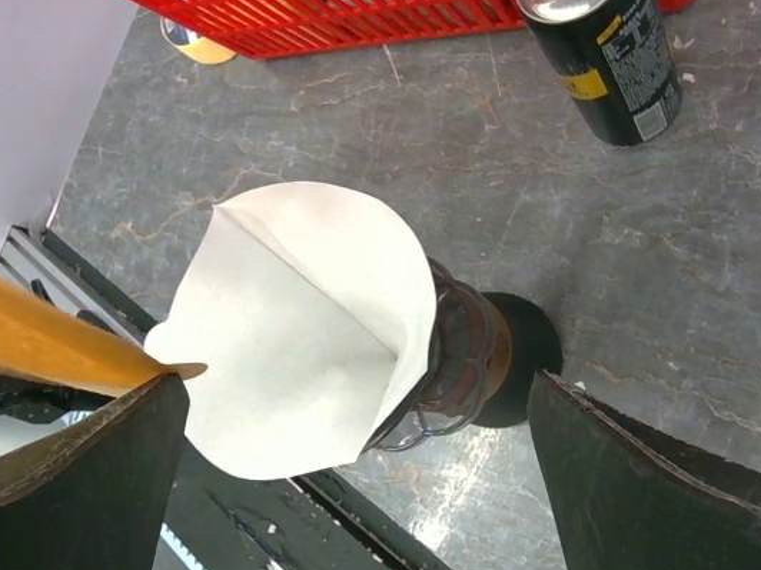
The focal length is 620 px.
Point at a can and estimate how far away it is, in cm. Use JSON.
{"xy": [591, 12], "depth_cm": 26.8}
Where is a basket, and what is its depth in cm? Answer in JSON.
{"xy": [275, 13], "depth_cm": 47.0}
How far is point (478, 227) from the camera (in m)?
0.441
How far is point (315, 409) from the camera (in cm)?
24.7
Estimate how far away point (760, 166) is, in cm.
35.2
